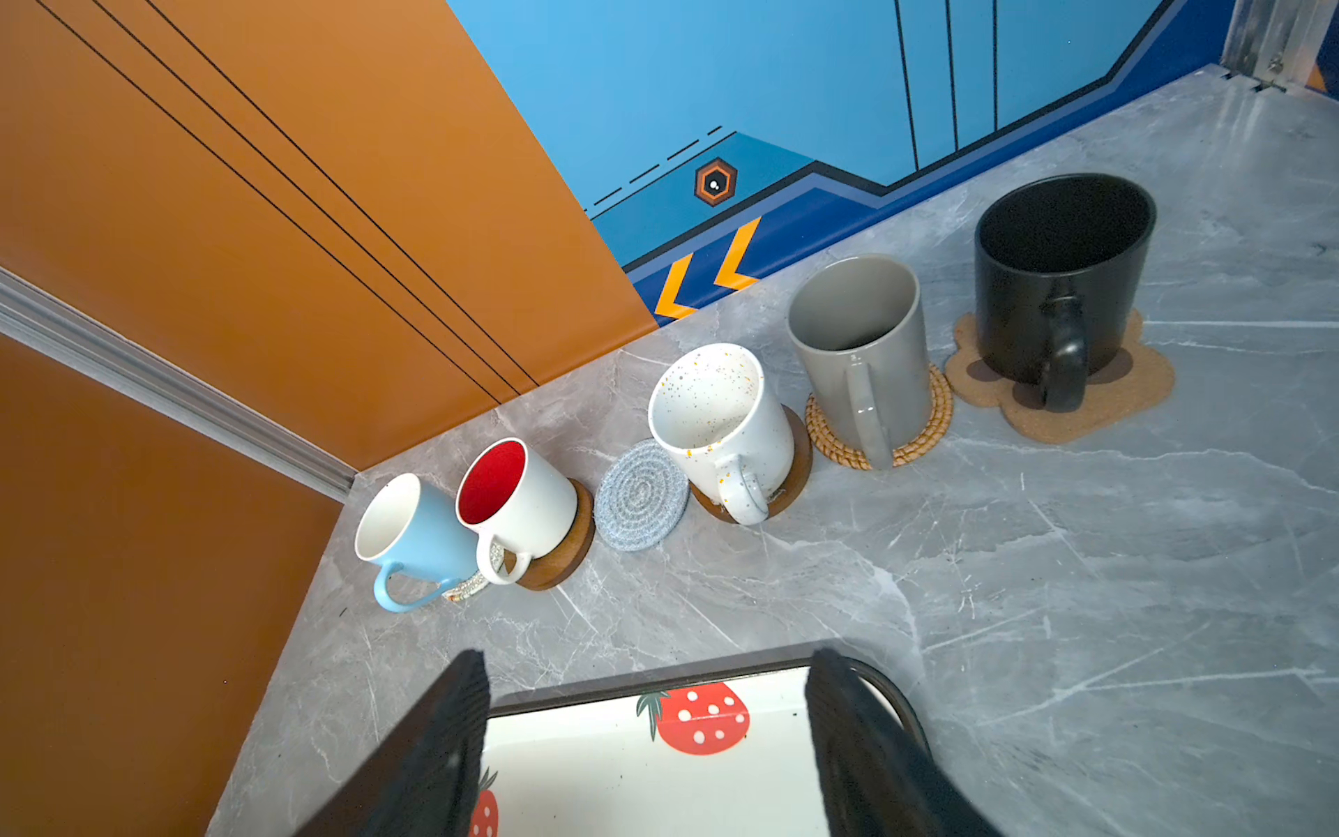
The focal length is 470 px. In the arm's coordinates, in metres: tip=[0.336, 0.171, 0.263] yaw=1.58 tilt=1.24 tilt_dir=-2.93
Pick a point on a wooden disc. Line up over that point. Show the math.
Wooden disc: pixel (551, 568)
Going straight down, the gripper lands at: (879, 779)
Gap right in the picture ~ -0.244 m
Gap up in the picture ~ 0.162 m
Picture right, in the arm's axes = (cos(yaw), sin(yaw)) = (cos(1.58), sin(1.58)) = (-0.009, 1.000)
Picture up, in the arm's axes = (-sin(yaw), cos(yaw)) = (-1.000, -0.009)
Move = gap right * picture right + gap up * picture up = -0.244 * (-0.009, 1.000) + 0.162 * (-1.000, -0.009) = (-0.160, -0.245) m
Goal = tip + move = (0.336, 0.171) + (-0.160, -0.245) = (0.176, -0.074) m
Distance to move = sqrt((-0.160)**2 + (-0.245)**2) = 0.293 m
Lined up already (within 0.02 m)? 0.293 >= 0.02, so no
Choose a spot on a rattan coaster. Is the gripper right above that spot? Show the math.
Rattan coaster: pixel (834, 448)
Going straight down, the gripper lands at: (879, 779)
Gap right in the picture ~ 0.029 m, ignoring height (the point only appears left of the landing spot because of the viewpoint)
Gap up in the picture ~ 0.197 m
Picture right, in the arm's axes = (cos(yaw), sin(yaw)) = (cos(1.58), sin(1.58)) = (-0.009, 1.000)
Picture up, in the arm's axes = (-sin(yaw), cos(yaw)) = (-1.000, -0.009)
Move = gap right * picture right + gap up * picture up = 0.029 * (-0.009, 1.000) + 0.197 * (-1.000, -0.009) = (-0.197, 0.027) m
Goal = tip + move = (0.336, 0.171) + (-0.197, 0.027) = (0.139, 0.198) m
Distance to move = sqrt((-0.197)**2 + 0.027**2) = 0.199 m
Lined up (within 0.02 m)? 0.199 >= 0.02, so no
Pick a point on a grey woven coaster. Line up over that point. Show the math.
Grey woven coaster: pixel (644, 486)
Going straight down, the gripper lands at: (879, 779)
Gap right in the picture ~ -0.145 m
Gap up in the picture ~ 0.218 m
Picture right, in the arm's axes = (cos(yaw), sin(yaw)) = (cos(1.58), sin(1.58)) = (-0.009, 1.000)
Picture up, in the arm's axes = (-sin(yaw), cos(yaw)) = (-1.000, -0.009)
Move = gap right * picture right + gap up * picture up = -0.145 * (-0.009, 1.000) + 0.218 * (-1.000, -0.009) = (-0.217, -0.147) m
Goal = tip + move = (0.336, 0.171) + (-0.217, -0.147) = (0.119, 0.024) m
Distance to move = sqrt((-0.217)**2 + (-0.147)**2) = 0.262 m
Lined up already (within 0.02 m)? 0.262 >= 0.02, so no
